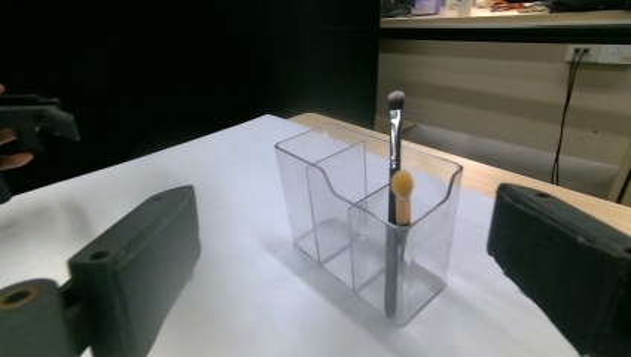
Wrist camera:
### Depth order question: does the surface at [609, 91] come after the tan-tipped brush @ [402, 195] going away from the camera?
yep

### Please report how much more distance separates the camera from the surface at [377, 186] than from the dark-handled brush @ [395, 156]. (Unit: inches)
1.9 inches

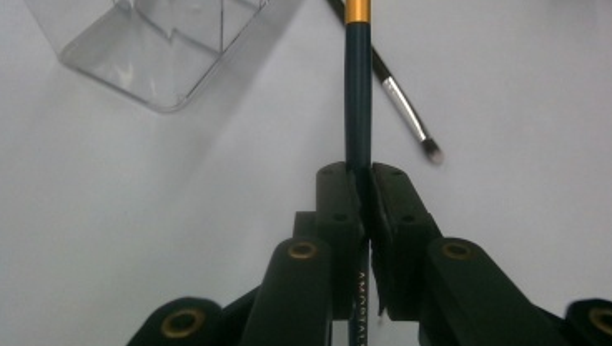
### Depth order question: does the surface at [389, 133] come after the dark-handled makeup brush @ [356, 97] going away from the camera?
yep

